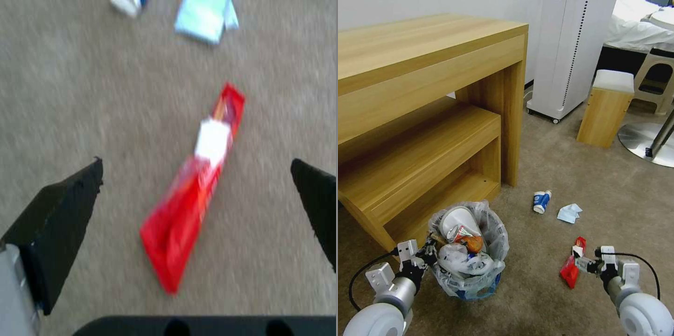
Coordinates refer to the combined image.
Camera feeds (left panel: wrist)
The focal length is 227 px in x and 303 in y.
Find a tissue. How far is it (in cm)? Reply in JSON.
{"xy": [207, 19], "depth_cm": 38.0}
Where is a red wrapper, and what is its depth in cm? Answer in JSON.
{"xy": [193, 204], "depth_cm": 25.9}
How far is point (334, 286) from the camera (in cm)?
25.6
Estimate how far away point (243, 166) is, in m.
0.309
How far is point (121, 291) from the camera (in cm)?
27.2
